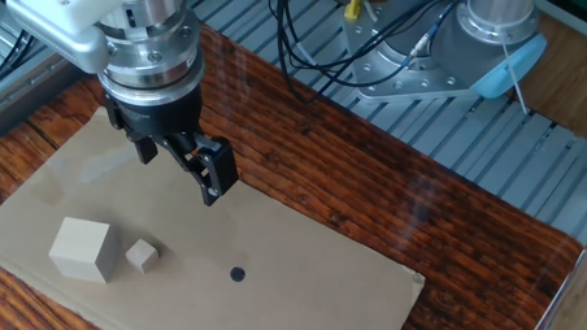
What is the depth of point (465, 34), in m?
0.85
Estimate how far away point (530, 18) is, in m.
0.81
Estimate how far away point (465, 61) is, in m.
0.88
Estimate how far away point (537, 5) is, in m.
0.79
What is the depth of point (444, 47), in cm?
90.3
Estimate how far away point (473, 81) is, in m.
0.90
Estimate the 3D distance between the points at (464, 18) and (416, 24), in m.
0.10
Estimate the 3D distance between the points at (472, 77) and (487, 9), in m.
0.12
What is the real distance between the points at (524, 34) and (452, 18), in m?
0.11
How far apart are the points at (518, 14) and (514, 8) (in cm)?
1.4
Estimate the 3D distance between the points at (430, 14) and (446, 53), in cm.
6.2
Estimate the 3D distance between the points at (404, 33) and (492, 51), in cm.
16.7
